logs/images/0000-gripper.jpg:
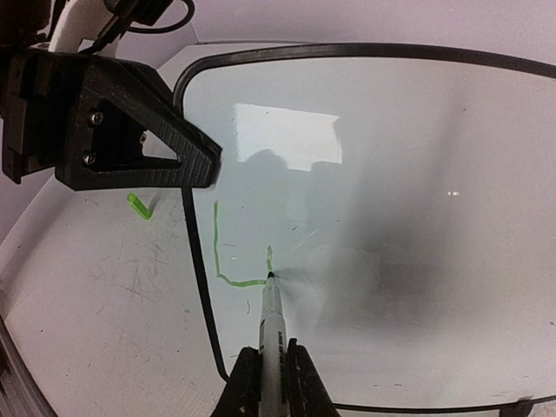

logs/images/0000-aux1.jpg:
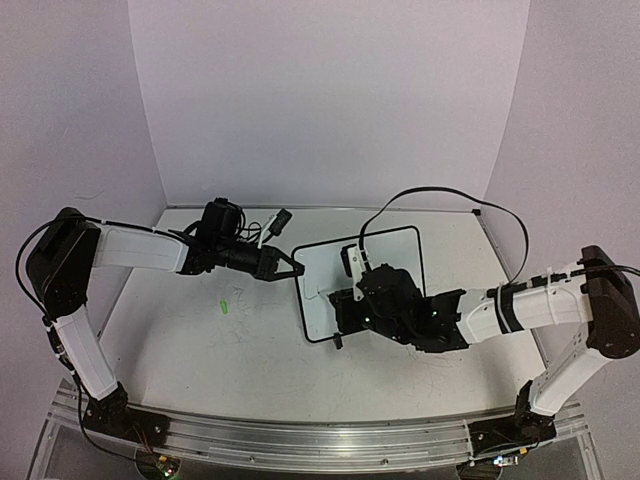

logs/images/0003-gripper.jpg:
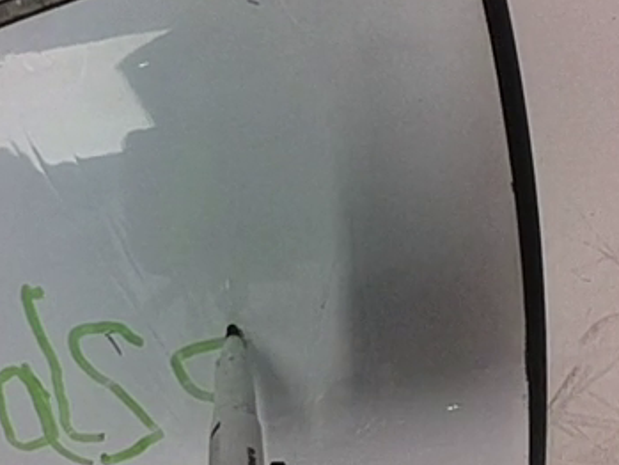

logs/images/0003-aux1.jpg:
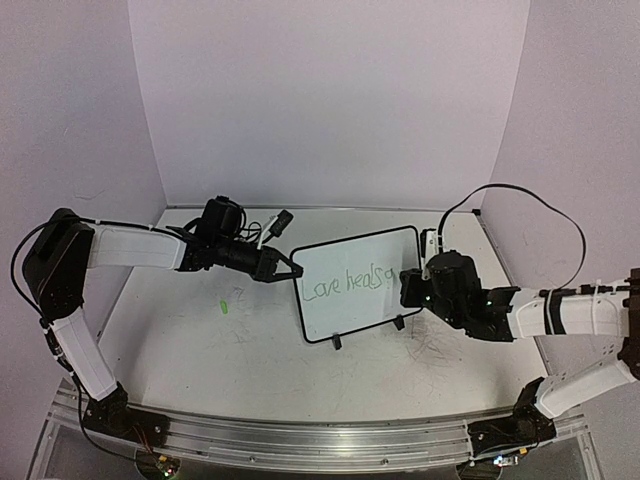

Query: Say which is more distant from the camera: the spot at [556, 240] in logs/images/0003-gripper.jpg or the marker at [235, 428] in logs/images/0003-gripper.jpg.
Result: spot at [556, 240] in logs/images/0003-gripper.jpg
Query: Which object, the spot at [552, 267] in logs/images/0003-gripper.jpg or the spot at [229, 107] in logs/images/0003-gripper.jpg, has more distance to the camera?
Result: spot at [552, 267] in logs/images/0003-gripper.jpg
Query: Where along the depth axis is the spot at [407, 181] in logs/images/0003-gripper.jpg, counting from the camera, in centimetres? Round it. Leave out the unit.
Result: 13
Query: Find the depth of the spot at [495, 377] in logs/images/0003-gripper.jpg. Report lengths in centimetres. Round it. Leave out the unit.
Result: 16
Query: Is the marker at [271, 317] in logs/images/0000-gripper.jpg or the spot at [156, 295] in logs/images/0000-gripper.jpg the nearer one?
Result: marker at [271, 317] in logs/images/0000-gripper.jpg
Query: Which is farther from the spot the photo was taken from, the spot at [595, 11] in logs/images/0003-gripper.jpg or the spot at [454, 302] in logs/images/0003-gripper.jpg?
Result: spot at [595, 11] in logs/images/0003-gripper.jpg
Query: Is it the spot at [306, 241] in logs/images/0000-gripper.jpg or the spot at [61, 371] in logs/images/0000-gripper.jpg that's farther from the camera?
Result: spot at [61, 371] in logs/images/0000-gripper.jpg
